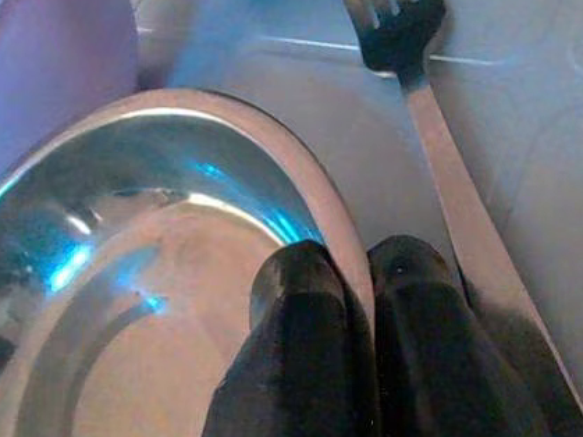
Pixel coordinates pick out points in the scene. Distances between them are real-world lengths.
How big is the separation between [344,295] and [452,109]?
0.05m

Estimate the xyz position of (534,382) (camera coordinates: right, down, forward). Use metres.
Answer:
(0.037, 0.025, 0.085)

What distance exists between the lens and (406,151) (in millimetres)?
117

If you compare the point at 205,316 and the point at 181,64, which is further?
the point at 181,64

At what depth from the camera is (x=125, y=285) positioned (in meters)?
0.16

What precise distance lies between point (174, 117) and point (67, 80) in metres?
0.06

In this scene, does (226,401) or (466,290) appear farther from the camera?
(466,290)

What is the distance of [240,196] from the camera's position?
0.14 metres

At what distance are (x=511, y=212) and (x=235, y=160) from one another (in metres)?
0.06

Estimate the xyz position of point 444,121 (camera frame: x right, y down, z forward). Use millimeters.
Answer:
(30, -19, 110)

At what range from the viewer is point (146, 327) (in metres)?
0.15

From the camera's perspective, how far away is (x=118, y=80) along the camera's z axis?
0.602 ft

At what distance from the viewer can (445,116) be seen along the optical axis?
11.3cm

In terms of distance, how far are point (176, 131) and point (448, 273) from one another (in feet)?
0.23

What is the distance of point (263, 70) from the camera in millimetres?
154

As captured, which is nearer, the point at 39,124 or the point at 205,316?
the point at 205,316

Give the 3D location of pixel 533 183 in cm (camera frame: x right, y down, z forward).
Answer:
(4.2, -0.6, 9.6)

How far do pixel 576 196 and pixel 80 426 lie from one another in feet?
0.43

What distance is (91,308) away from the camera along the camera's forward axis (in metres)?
0.16

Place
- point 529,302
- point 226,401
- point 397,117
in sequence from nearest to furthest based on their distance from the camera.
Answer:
point 226,401, point 529,302, point 397,117

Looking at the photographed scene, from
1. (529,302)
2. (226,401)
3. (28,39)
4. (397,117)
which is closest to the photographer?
(226,401)

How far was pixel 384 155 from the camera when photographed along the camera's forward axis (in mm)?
119
